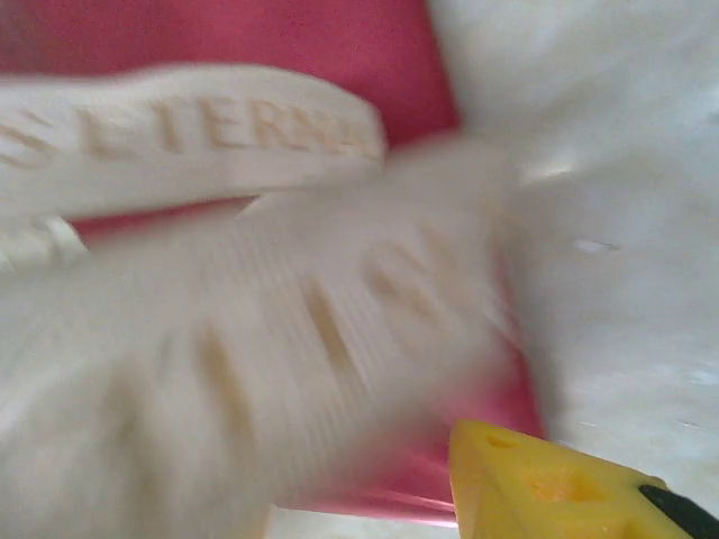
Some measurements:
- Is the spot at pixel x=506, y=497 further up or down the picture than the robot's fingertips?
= down
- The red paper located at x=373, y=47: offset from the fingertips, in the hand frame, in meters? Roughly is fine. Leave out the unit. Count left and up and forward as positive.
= (+0.00, +0.08, +0.10)
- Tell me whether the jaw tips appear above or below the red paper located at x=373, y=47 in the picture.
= below
